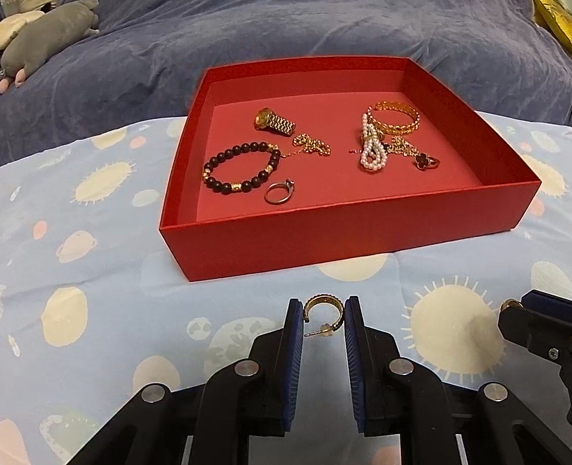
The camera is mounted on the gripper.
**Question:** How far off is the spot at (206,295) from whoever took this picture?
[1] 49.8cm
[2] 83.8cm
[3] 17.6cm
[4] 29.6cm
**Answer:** 3

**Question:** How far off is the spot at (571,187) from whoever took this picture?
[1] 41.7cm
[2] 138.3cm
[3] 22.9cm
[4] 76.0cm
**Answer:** 3

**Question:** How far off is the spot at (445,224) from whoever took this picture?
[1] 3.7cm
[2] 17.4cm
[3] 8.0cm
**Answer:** 2

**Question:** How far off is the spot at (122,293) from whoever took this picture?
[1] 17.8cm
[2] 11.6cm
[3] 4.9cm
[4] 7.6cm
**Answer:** 1

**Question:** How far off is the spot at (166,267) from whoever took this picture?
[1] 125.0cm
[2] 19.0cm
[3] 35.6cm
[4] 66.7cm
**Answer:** 2

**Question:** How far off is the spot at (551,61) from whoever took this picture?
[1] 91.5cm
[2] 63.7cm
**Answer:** 2

